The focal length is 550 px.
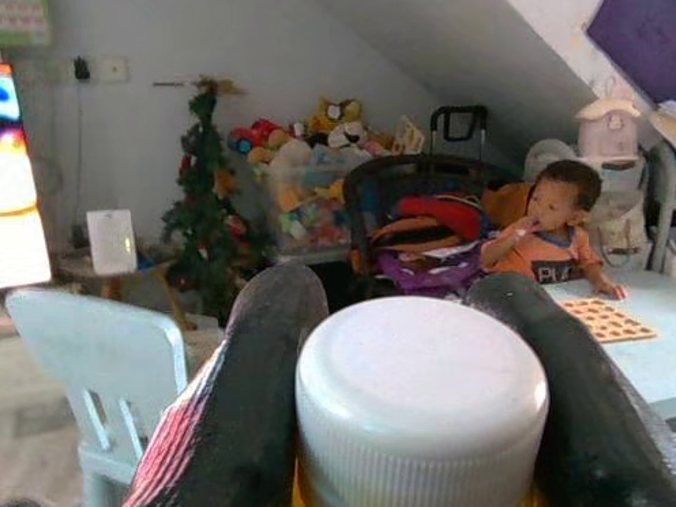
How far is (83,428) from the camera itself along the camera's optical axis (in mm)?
1010

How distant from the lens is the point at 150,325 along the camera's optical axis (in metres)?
0.824

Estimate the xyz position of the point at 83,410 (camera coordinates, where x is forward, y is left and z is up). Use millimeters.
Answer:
(987, 450, -279)

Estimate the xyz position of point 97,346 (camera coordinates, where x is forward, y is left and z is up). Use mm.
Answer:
(895, 386, -150)

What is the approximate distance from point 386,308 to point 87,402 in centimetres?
103.7

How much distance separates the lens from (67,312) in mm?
895

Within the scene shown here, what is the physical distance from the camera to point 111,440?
101.1 cm

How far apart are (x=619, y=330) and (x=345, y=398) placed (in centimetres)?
118.2

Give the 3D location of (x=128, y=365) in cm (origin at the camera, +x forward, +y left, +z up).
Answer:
(88.1, 33.0, -17.8)

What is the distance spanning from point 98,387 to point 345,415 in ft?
3.245

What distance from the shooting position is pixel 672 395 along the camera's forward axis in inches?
34.60

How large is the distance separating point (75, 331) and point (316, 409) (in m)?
0.951

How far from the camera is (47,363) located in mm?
971

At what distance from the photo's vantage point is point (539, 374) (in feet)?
0.205

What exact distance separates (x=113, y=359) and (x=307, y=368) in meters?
0.913

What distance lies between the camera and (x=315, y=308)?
3.33 inches

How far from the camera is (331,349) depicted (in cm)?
6.4
